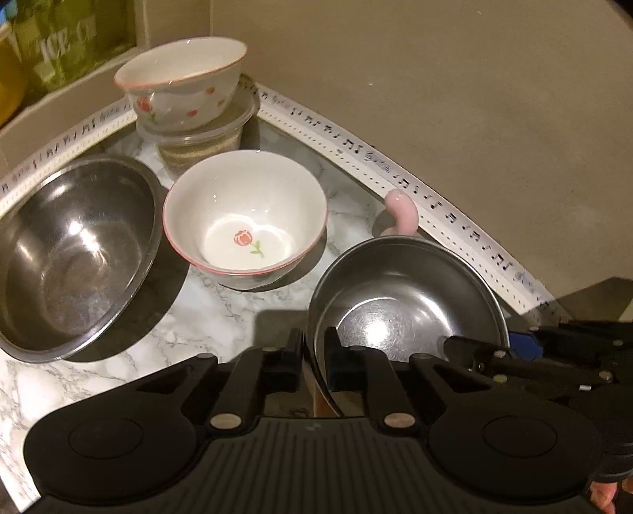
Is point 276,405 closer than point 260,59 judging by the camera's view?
Yes

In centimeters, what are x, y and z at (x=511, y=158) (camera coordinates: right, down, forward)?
(12.3, -6.5, 14.7)

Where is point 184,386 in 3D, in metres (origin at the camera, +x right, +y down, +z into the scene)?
(-0.036, 0.034, 0.071)

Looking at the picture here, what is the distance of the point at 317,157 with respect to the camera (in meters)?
0.244

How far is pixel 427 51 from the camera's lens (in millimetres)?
140

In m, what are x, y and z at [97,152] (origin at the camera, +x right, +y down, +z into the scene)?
(-0.221, -0.113, 0.227)

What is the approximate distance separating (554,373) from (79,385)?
28.6 centimetres

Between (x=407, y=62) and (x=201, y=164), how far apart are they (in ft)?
0.539

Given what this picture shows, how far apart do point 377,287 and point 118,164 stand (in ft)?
0.753

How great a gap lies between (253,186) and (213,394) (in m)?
0.182

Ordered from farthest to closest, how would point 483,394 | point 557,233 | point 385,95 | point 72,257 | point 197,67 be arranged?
1. point 197,67
2. point 72,257
3. point 385,95
4. point 557,233
5. point 483,394

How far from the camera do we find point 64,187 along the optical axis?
192 mm

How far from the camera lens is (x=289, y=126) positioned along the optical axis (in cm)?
25.0

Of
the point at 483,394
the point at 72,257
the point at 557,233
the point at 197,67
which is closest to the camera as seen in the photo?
the point at 483,394

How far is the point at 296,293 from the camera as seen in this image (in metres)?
0.224

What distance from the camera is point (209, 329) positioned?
19.9 cm

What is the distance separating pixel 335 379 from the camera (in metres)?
0.099

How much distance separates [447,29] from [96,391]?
0.332 meters

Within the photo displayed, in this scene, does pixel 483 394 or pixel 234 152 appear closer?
pixel 483 394

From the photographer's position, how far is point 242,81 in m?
0.258

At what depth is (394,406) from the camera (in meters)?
0.064

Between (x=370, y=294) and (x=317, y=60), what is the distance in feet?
0.609

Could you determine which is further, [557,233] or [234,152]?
[234,152]
